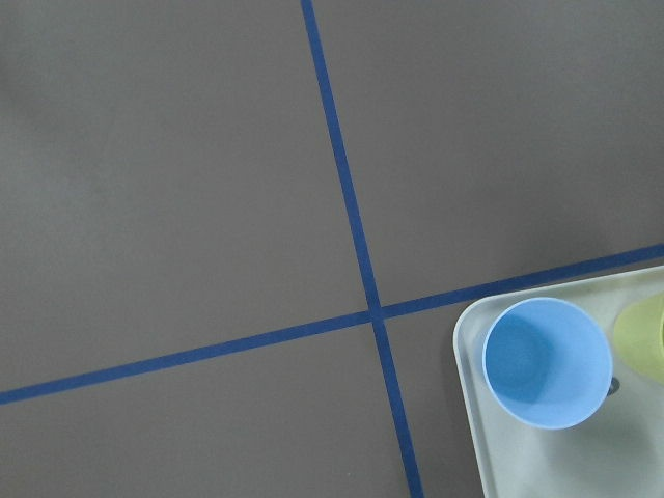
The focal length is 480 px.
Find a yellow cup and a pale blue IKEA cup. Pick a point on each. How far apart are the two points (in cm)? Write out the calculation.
Yellow cup: at (639, 324), depth ≈ 32.9 cm
Pale blue IKEA cup: at (547, 362), depth ≈ 36.0 cm
Offset across the image ≈ 6.0 cm
Depth offset = 36.0 - 32.9 = 3.1 cm
Distance = √(offset across the image² + depth offset²) = √(6.0² + 3.1²) = 6.8 cm
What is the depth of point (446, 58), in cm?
41.9
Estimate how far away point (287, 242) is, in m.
0.402
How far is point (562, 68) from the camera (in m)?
0.409
